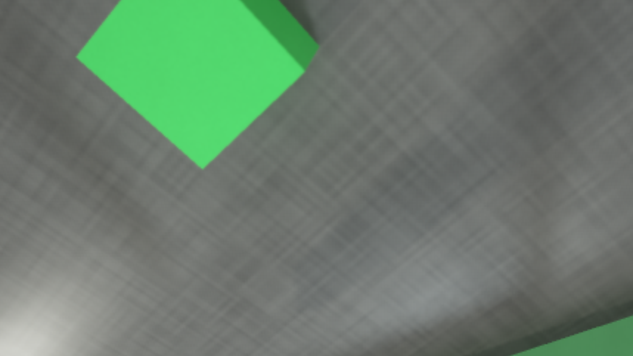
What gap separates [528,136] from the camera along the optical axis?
0.107m

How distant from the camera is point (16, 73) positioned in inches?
4.52

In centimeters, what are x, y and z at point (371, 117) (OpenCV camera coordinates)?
(1.4, -1.5, 11.0)

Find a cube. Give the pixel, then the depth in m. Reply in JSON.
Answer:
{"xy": [199, 46], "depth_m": 0.078}

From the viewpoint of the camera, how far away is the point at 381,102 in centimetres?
10.8

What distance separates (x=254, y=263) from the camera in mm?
132

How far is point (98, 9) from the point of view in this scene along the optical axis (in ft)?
0.348

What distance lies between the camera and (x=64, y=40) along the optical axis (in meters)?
0.110

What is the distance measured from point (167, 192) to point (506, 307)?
107mm

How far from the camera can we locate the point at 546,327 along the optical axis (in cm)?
13.2

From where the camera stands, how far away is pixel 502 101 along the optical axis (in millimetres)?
104

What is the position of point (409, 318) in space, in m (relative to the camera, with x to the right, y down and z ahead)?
(0.030, 0.045, 0.136)
